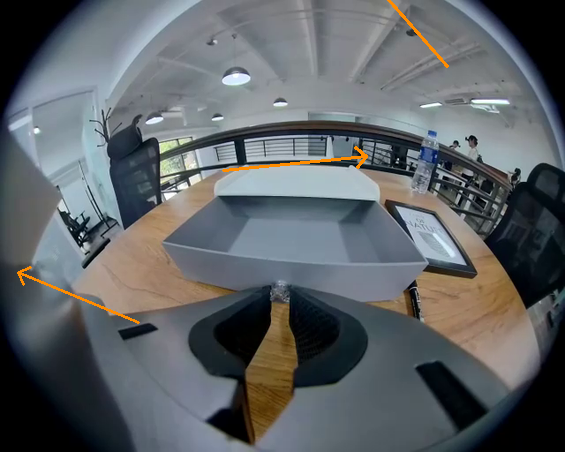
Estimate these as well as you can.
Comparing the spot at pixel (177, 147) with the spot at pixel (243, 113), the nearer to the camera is the spot at pixel (177, 147).
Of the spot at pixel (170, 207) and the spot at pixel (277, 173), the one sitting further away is the spot at pixel (170, 207).
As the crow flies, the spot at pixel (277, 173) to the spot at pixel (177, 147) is 125.5 cm.
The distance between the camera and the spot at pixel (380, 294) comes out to 10.9 cm.
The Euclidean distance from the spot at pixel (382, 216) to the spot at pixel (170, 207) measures 51.8 cm.
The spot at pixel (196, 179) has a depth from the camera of 518.1 cm.
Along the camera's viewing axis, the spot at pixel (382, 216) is 15.0 cm out.
